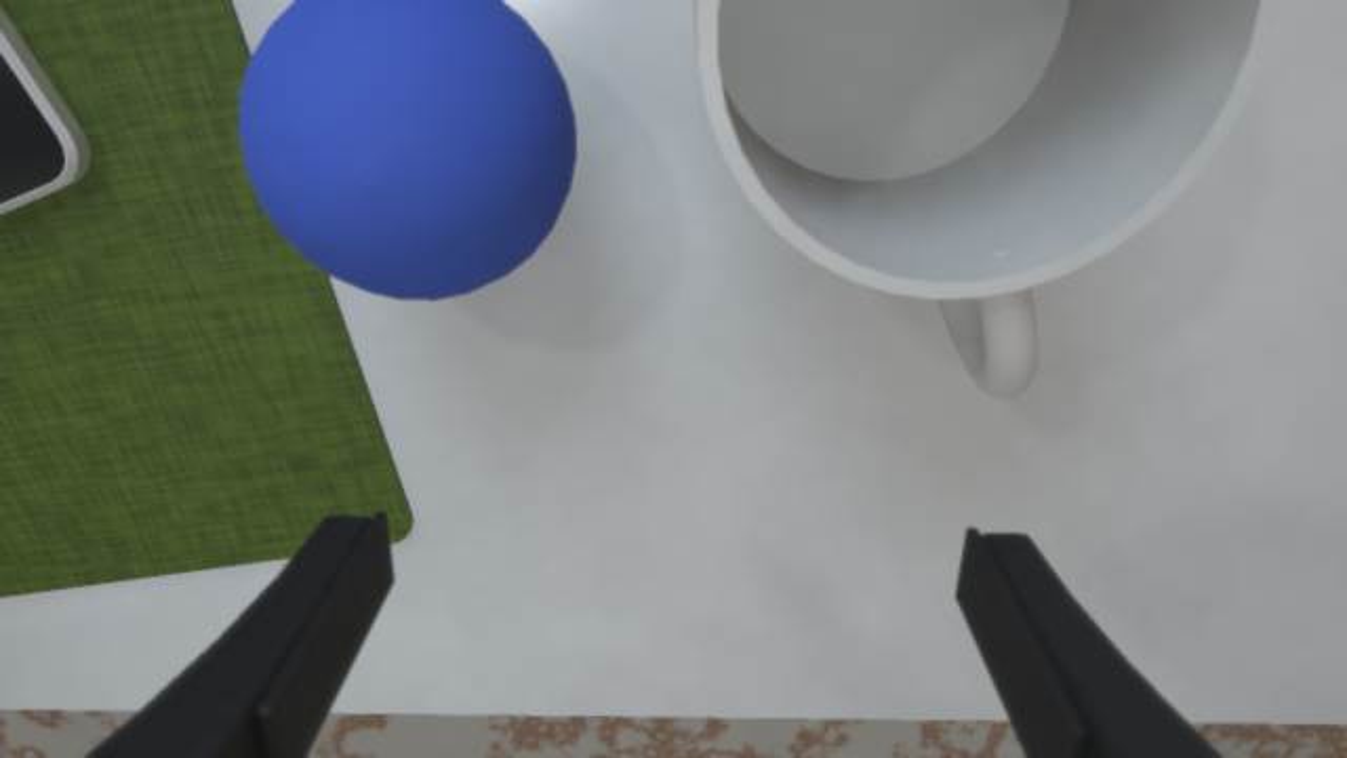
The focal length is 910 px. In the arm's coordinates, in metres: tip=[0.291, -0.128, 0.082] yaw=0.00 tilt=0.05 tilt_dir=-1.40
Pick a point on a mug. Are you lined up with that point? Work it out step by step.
Mug: pixel (973, 137)
Going straight down, the gripper lands at: (678, 266)
Offset right in the image ≈ 0.069 m
Offset up in the image ≈ 0.035 m
Image right, in the arm's axes = (cos(yaw), sin(yaw)) = (cos(0.00), sin(0.00)) = (1.000, 0.000)
Image up, in the arm's axes = (-sin(yaw), cos(yaw)) = (0.000, 1.000)
Move = offset right × image right + offset up × image up = 0.069 × (1.000, 0.000) + 0.035 × (0.000, 1.000) = (0.069, 0.035) m
Goal = tip + move = (0.291, -0.128) + (0.069, 0.035) = (0.360, -0.093) m
Length of the move = √(0.069² + 0.035²) = 0.077 m
Lined up (within 0.02 m)? 0.077 ≥ 0.02, so no
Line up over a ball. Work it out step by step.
Ball: pixel (409, 142)
Going straight down, the gripper lands at: (678, 266)
Offset right in the image ≈ -0.048 m
Offset up in the image ≈ 0.044 m
Image right, in the arm's axes = (cos(yaw), sin(yaw)) = (cos(0.00), sin(0.00)) = (1.000, 0.000)
Image up, in the arm's axes = (-sin(yaw), cos(yaw)) = (0.000, 1.000)
Move = offset right × image right + offset up × image up = -0.048 × (1.000, 0.000) + 0.044 × (0.000, 1.000) = (-0.048, 0.044) m
Goal = tip + move = (0.291, -0.128) + (-0.048, 0.044) = (0.243, -0.084) m
Length of the move = √((-0.048)² + 0.044²) = 0.065 m
Lined up to begin with (within 0.02 m)? 0.065 ≥ 0.02, so no
